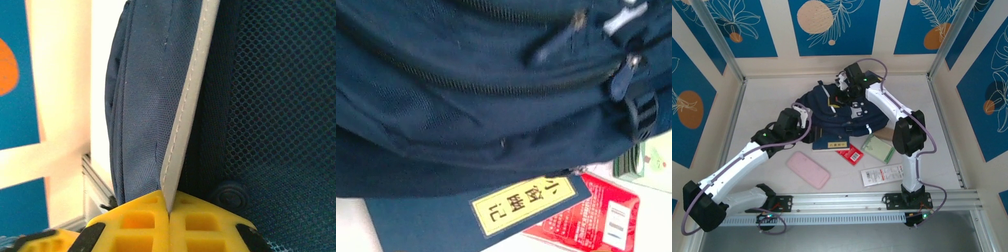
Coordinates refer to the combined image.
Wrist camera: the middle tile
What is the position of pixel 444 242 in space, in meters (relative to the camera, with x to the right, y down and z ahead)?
(-0.048, 0.093, 0.250)

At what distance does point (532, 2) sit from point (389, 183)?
133mm

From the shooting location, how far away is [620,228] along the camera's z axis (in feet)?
1.034

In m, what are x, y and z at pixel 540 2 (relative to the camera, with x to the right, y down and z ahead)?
(0.015, -0.053, 0.143)

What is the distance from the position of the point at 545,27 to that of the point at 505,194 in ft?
0.547

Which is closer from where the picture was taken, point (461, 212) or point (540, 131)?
point (540, 131)

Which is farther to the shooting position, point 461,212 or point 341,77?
point 461,212

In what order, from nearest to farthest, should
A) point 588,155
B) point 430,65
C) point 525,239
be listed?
point 430,65
point 588,155
point 525,239

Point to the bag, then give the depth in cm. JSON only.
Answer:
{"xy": [437, 59], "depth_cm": 13.6}

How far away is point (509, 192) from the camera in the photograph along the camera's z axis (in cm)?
28.1

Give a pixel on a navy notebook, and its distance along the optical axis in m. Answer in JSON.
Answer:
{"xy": [478, 218], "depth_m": 0.264}

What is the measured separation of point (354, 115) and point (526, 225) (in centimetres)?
18.3

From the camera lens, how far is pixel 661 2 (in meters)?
0.266

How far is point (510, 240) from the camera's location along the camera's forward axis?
282mm

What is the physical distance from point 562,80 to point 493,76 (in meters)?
0.039

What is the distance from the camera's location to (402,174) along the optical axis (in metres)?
0.195

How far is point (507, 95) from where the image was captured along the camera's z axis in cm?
15.0

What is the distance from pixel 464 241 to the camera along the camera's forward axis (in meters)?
0.254

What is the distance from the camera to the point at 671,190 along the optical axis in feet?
1.149
